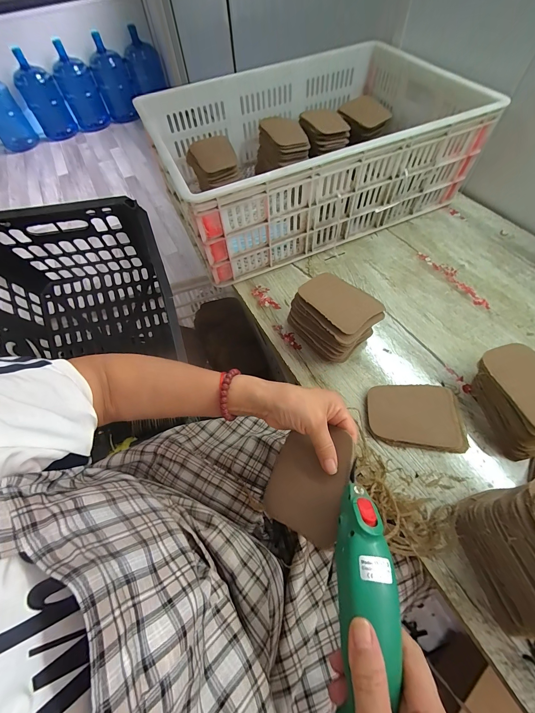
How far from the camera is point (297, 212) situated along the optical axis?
1.640 ft

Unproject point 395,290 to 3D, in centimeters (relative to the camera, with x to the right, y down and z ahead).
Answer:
(24.8, -12.8, 53.9)

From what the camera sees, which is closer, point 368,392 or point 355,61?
point 368,392

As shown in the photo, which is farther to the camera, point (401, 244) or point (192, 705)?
point (401, 244)

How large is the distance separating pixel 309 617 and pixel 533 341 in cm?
53.5

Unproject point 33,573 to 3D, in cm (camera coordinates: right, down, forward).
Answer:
(-12.4, 11.5, 14.8)

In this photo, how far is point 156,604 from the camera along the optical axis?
0.566 feet

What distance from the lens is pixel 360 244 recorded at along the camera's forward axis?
614 millimetres

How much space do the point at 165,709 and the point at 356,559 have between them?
0.478 feet

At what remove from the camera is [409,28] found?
2.163 ft

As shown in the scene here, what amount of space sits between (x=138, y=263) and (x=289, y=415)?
661 mm

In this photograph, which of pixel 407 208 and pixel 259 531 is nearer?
pixel 259 531

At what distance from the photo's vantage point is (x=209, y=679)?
18.9 cm

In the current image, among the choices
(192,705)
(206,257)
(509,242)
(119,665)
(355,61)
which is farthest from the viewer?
(355,61)

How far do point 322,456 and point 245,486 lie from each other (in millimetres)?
141

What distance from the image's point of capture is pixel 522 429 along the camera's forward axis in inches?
13.89

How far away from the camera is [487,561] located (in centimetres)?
30.4

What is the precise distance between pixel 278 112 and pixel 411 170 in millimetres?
427

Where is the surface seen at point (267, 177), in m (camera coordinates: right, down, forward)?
(0.000, -0.267, 0.417)

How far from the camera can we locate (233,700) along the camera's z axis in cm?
18.1

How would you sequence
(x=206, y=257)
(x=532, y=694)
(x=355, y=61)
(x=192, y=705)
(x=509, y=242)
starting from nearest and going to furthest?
(x=192, y=705) < (x=532, y=694) < (x=206, y=257) < (x=509, y=242) < (x=355, y=61)

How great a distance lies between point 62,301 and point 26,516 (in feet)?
2.37

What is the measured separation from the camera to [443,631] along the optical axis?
0.68 meters
